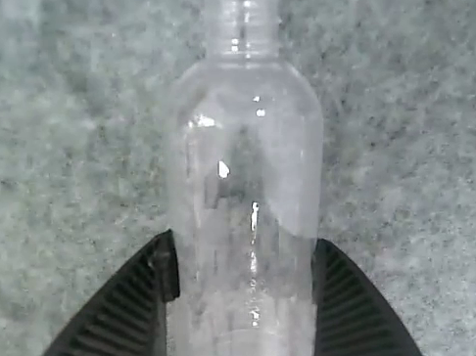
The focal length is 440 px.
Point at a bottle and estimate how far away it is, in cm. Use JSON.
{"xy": [246, 122], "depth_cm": 11.6}
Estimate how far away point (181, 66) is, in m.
0.122
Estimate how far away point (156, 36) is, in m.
0.121
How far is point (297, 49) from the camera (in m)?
0.123
